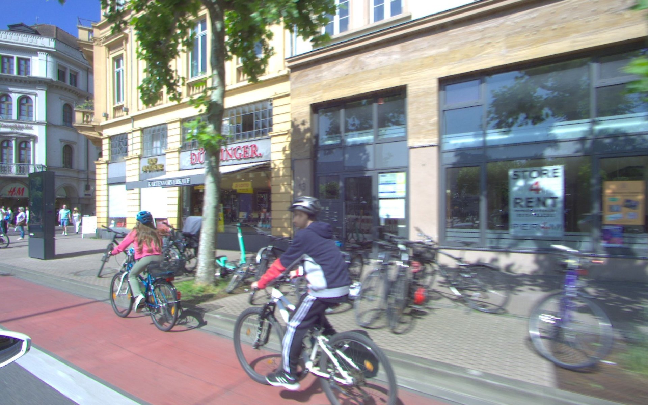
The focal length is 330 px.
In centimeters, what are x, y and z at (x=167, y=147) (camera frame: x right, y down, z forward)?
(-713, -267, 1512)

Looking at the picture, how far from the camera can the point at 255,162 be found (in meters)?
12.0

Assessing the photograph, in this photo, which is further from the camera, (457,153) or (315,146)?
(315,146)

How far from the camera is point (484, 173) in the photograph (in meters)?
7.92

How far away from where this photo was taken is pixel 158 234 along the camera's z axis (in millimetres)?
4445

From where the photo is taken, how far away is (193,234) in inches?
307

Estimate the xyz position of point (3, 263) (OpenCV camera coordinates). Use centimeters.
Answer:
(-890, 146, 918)

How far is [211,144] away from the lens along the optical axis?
19.6ft

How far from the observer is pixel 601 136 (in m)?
6.77

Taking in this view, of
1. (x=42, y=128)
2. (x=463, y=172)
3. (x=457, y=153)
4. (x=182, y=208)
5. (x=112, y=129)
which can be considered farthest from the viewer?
(x=42, y=128)

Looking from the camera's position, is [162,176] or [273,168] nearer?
[273,168]

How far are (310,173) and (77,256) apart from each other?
767 centimetres

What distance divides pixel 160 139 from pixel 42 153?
23.5 m

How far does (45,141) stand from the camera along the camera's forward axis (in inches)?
1202

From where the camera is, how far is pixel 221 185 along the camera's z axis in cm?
649

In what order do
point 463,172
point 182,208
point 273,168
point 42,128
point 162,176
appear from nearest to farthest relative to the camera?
point 463,172, point 273,168, point 162,176, point 182,208, point 42,128

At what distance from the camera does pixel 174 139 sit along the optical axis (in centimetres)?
1415

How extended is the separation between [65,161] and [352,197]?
32.1 meters

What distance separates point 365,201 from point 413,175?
6.43m

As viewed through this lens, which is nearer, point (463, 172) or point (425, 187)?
point (425, 187)

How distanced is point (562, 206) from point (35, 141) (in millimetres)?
39746

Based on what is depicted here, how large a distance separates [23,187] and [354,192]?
35.5 metres

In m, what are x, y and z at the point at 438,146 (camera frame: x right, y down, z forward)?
(2.87, -1.50, 8.34)
